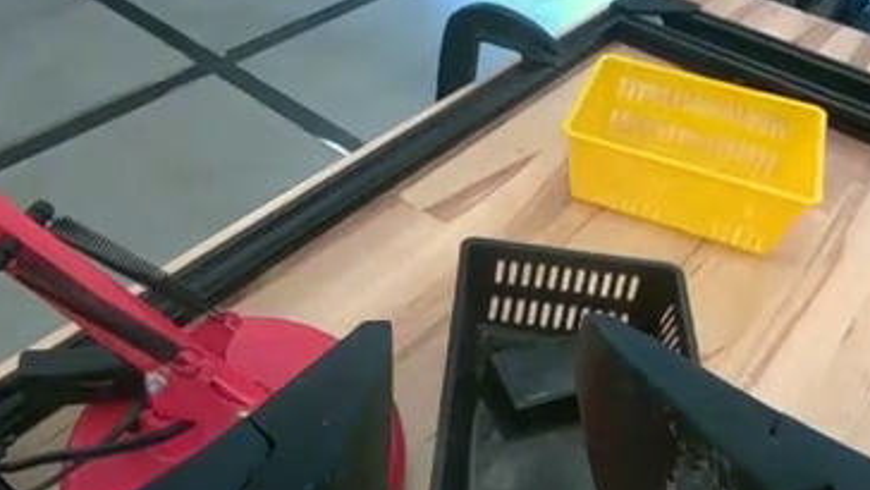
If the end effector travels 3 inches straight along where it's pointed, does it stop short of the black tray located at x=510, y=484?
A. No
B. Yes
Answer: B. Yes
How far sideways must you move the gripper to be aligned with the black tray?
A. 1 inch right
B. 1 inch left
Answer: A. 1 inch right
